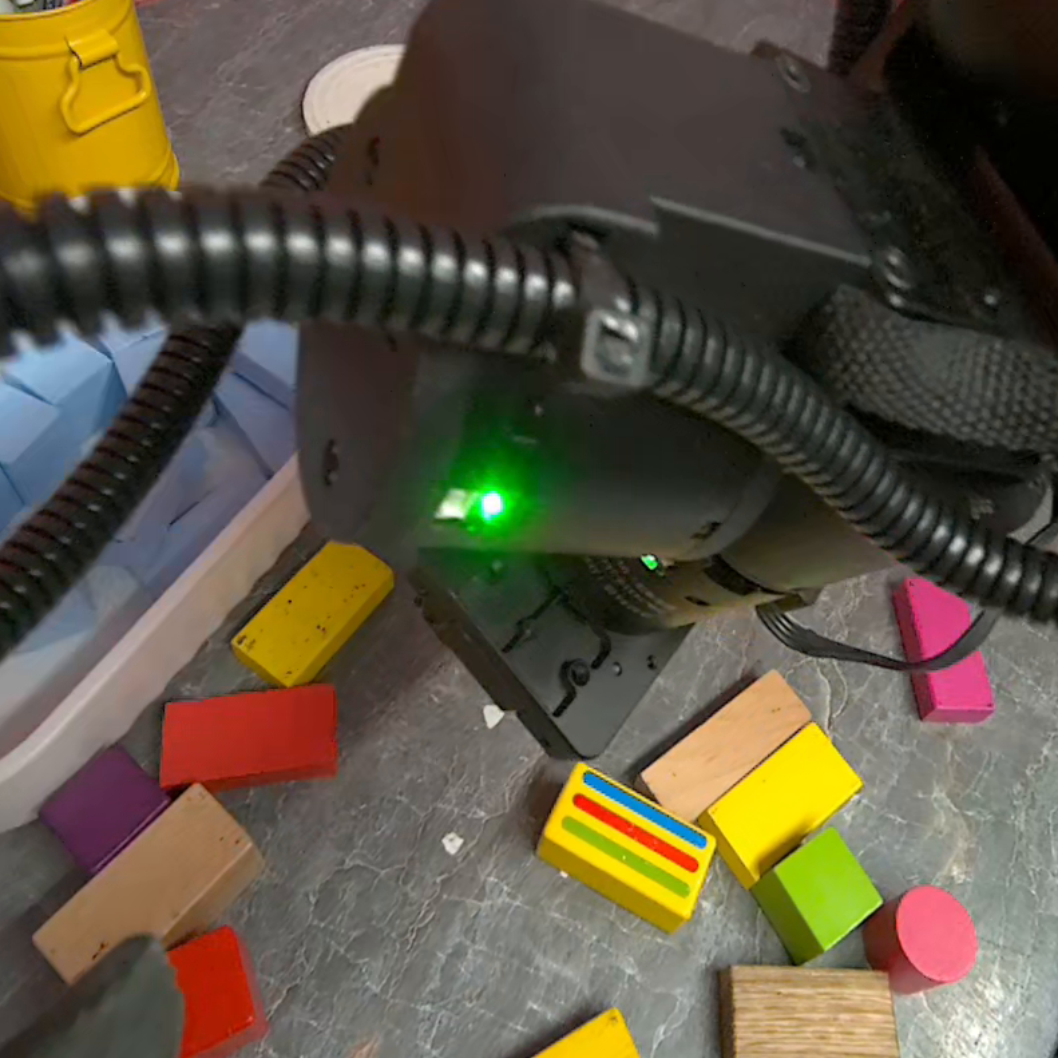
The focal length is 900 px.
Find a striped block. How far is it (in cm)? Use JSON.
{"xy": [618, 840], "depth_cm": 31.9}
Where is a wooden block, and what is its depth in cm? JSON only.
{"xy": [190, 862], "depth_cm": 29.2}
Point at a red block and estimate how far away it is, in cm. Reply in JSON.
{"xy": [244, 740], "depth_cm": 32.9}
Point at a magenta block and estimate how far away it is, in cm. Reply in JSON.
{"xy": [957, 694], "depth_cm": 39.0}
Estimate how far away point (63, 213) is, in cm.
6.3
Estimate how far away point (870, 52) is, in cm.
15.0
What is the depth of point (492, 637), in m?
0.21
